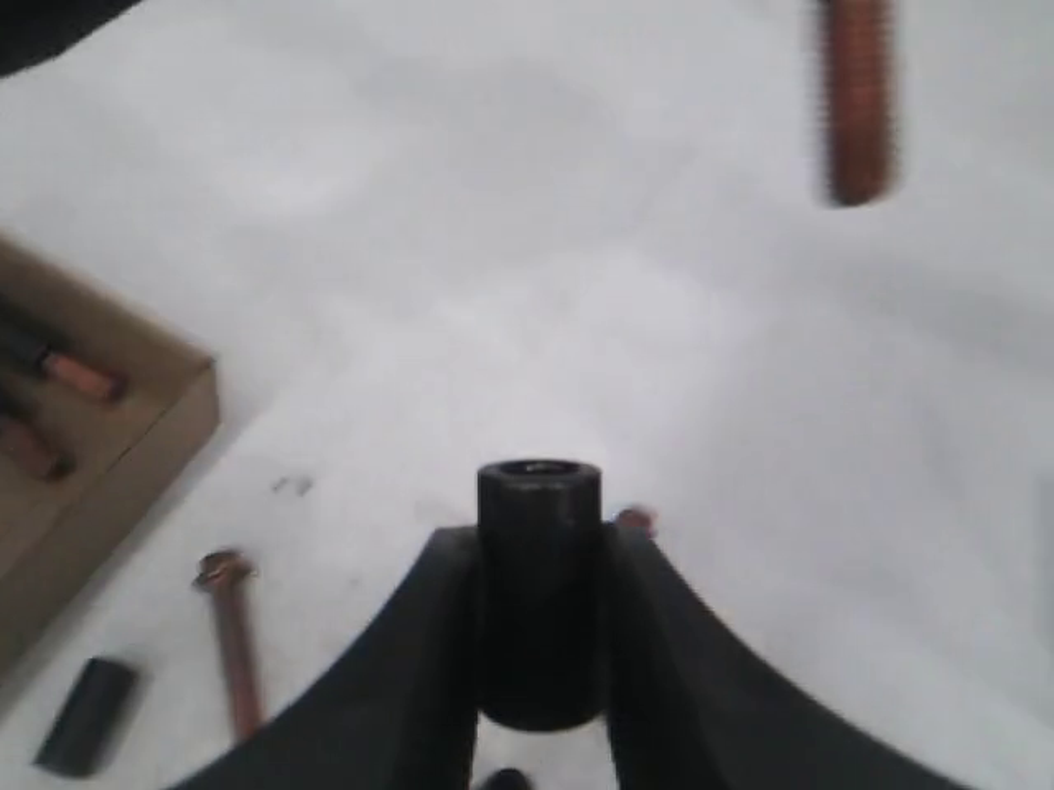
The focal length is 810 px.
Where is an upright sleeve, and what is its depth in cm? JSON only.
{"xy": [539, 632], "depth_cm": 10.4}
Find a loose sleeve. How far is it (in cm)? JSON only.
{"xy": [86, 715], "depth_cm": 29.3}
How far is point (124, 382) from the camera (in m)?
0.390
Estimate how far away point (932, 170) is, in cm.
58.6
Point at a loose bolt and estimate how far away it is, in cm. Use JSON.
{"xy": [231, 642], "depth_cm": 32.8}
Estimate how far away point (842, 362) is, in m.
0.554
